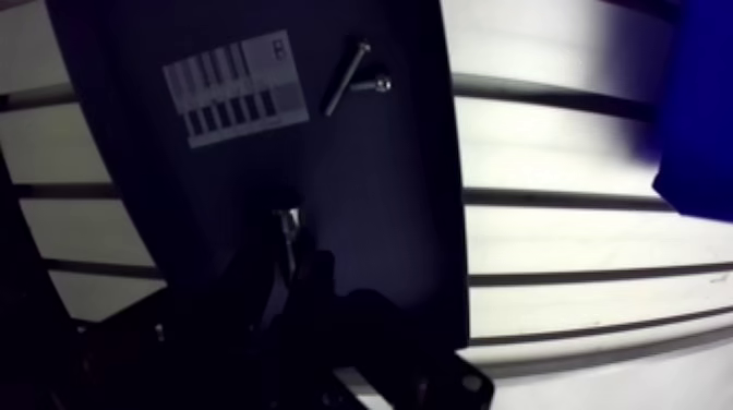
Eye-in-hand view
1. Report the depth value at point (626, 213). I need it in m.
0.191m or so.
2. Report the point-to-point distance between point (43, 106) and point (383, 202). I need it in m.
0.168m
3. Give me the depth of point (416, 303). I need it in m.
0.207m or so.
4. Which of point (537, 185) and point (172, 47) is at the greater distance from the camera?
Point (537, 185) lies farther out.
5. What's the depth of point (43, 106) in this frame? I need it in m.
Around 0.150m.
